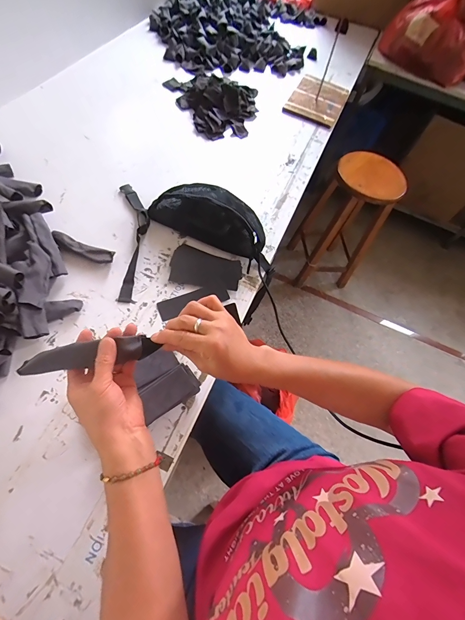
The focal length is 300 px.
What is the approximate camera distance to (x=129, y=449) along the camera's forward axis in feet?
1.07

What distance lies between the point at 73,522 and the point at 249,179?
0.84 m

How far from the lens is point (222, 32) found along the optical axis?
1110 mm

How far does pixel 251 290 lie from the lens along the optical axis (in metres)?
0.67

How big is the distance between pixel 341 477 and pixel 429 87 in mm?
1594

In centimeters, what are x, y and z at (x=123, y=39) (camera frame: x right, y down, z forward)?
(-40.6, -100.8, 110.6)

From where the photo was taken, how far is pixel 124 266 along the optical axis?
647 millimetres

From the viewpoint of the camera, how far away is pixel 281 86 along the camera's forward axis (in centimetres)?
110.7

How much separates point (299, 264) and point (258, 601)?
62.46 inches

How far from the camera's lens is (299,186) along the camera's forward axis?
2.799 feet

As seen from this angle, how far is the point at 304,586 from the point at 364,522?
0.07 m

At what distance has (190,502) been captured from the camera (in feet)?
3.63

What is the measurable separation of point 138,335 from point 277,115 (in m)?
0.97

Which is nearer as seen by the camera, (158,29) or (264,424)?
(264,424)

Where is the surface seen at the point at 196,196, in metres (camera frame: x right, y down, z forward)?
(-0.079, -0.250, 0.655)

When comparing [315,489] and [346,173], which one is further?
[346,173]

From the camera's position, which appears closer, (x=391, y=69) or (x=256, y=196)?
(x=256, y=196)

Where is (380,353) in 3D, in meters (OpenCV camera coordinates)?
(0.768, 0.227, 1.540)

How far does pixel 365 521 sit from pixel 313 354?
128.2 cm

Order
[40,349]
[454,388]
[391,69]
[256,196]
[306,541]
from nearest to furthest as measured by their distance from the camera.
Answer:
1. [306,541]
2. [40,349]
3. [256,196]
4. [391,69]
5. [454,388]

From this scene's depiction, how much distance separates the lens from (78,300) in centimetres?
58.6

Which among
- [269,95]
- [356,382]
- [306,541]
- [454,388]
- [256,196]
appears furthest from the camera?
[454,388]

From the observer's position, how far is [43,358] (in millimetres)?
355
